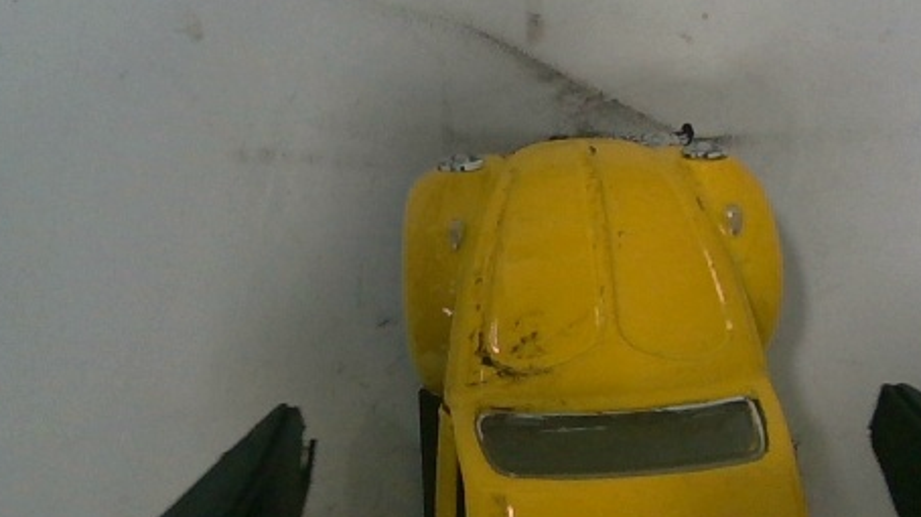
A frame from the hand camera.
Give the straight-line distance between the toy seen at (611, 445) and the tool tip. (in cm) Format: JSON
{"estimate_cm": 1.9}
